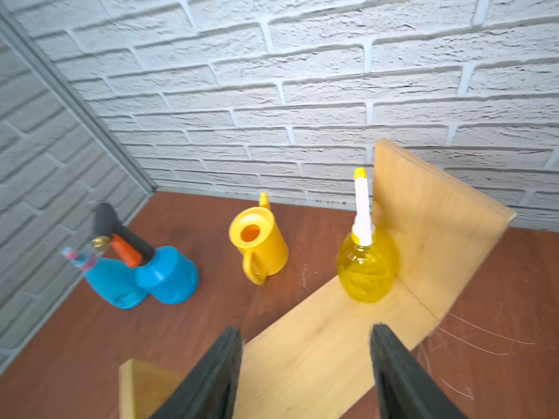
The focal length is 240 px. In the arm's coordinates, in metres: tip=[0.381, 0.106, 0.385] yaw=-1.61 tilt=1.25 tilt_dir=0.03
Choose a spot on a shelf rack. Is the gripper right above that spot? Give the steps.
Shelf rack: at (311, 363)
Where the gripper would land: below the image
Offset right in the image ≈ -0.060 m
Offset up in the image ≈ 0.062 m
Image right, in the arm's axes = (cos(yaw), sin(yaw)) = (cos(-1.61), sin(-1.61)) = (-0.039, -0.999)
Image up, in the arm's axes = (-sin(yaw), cos(yaw)) = (0.999, -0.039)
Move = offset right · image right + offset up · image up = -0.060 · (-0.039, -0.999) + 0.062 · (0.999, -0.039) = (0.064, 0.058) m
Target = tip + move = (0.381, 0.106) + (0.064, 0.058) = (0.445, 0.164) m
Length of the move = √(0.064² + 0.058²) = 0.086 m
Lined up (within 0.02 m)? 0.086 ≥ 0.02, so no
